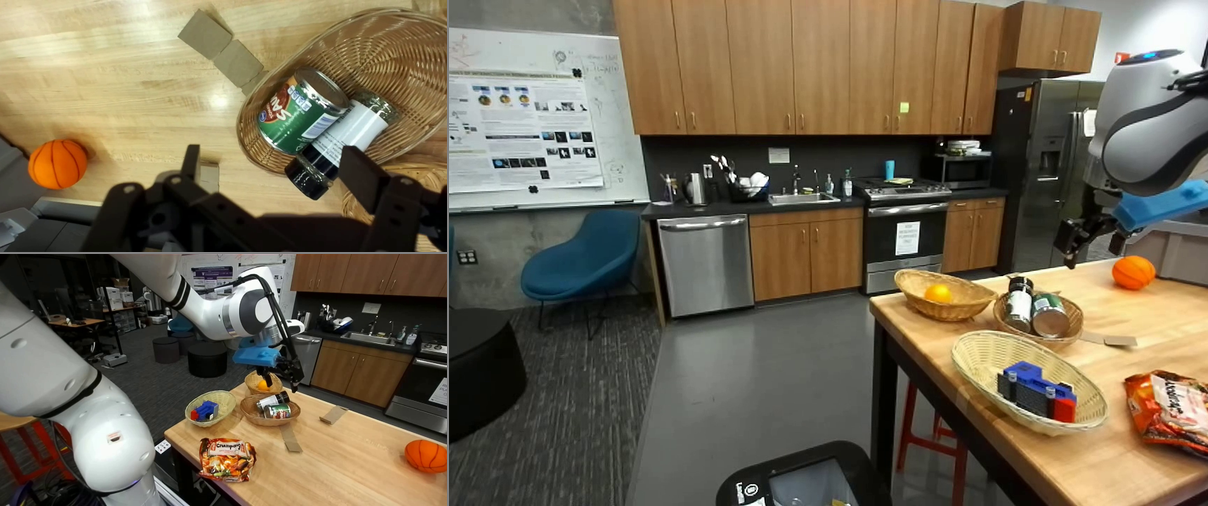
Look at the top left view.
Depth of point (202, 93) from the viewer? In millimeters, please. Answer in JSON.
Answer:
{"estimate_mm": 351}
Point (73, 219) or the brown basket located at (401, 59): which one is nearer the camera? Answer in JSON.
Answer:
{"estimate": "brown basket located at (401, 59)"}
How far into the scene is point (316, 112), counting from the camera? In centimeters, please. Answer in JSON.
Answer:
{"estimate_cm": 24.4}
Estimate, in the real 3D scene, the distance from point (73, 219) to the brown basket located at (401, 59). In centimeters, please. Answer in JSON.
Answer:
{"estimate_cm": 331.7}
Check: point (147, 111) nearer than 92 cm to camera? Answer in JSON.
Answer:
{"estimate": true}
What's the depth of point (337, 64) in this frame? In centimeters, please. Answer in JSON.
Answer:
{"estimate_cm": 27.9}
